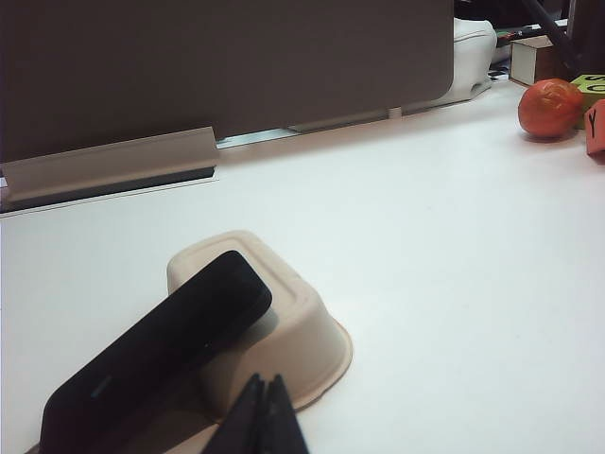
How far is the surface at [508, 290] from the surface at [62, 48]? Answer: 28.3 in.
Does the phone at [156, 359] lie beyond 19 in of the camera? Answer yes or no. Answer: No.
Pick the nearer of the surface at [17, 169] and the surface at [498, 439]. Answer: The surface at [498, 439].
